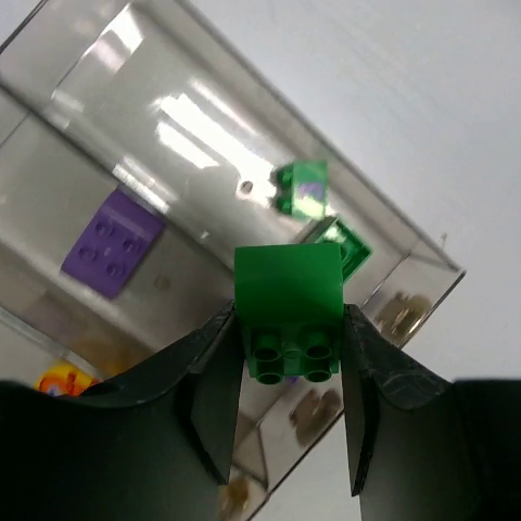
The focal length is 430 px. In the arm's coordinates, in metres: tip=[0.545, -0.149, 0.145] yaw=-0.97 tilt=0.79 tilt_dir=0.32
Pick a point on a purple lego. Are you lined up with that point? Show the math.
Purple lego: at (123, 230)
Spot straight below the gripper: (293, 312)
Gap right in the picture ≈ -0.070 m
Gap up in the picture ≈ 0.024 m
Picture right, in the arm's axes = (cos(yaw), sin(yaw)) = (cos(-0.97), sin(-0.97)) = (0.565, -0.825)
Picture up, in the arm's axes = (-sin(yaw), cos(yaw)) = (0.825, 0.565)
Move = gap right × picture right + gap up × picture up = -0.070 × (0.565, -0.825) + 0.024 × (0.825, 0.565) = (-0.020, 0.071) m
Goal = tip + move = (0.545, -0.149) + (-0.020, 0.071) = (0.525, -0.078) m
Length of the move = √((-0.020)² + 0.071²) = 0.074 m
Lined up (within 0.02 m)? 0.074 ≥ 0.02, so no
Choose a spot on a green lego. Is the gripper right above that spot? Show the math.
Green lego: at (289, 287)
Spot straight below the gripper: (293, 312)
Gap right in the picture ≈ -0.005 m
Gap up in the picture ≈ 0.012 m
Picture right, in the arm's axes = (cos(yaw), sin(yaw)) = (cos(-0.97), sin(-0.97)) = (0.565, -0.825)
Picture up, in the arm's axes = (-sin(yaw), cos(yaw)) = (0.825, 0.565)
Move = gap right × picture right + gap up × picture up = -0.005 × (0.565, -0.825) + 0.012 × (0.825, 0.565) = (0.007, 0.011) m
Goal = tip + move = (0.545, -0.149) + (0.007, 0.011) = (0.552, -0.138) m
Length of the move = √(0.007² + 0.011²) = 0.013 m
Lined up (within 0.02 m)? 0.013 < 0.02, so yes
